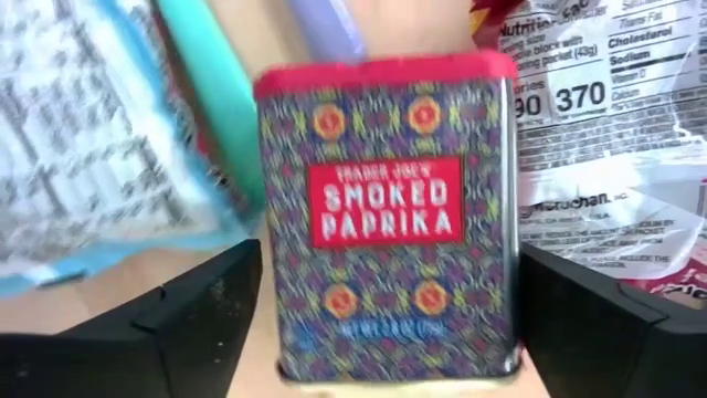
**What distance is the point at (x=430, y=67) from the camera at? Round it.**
Depth: 0.08 meters.

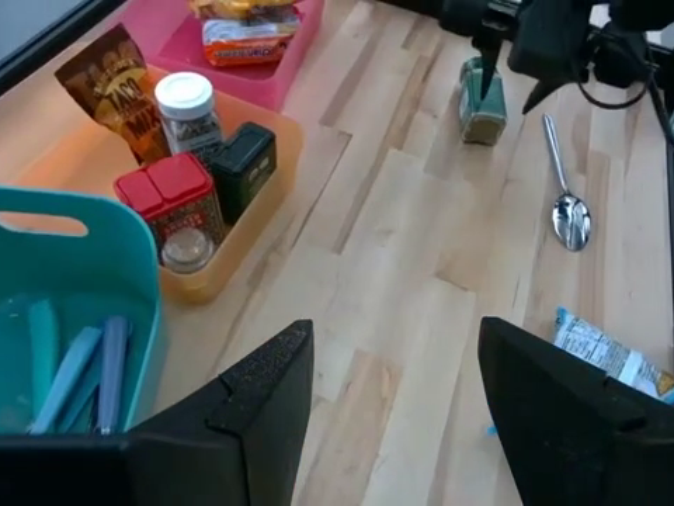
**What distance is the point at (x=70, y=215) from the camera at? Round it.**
Depth: 0.31 meters.

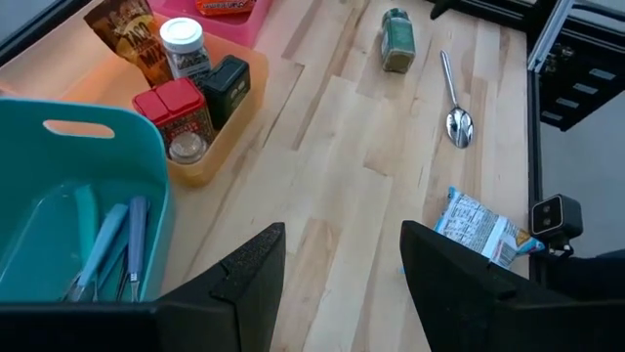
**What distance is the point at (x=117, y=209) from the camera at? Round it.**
Depth: 0.33 meters.

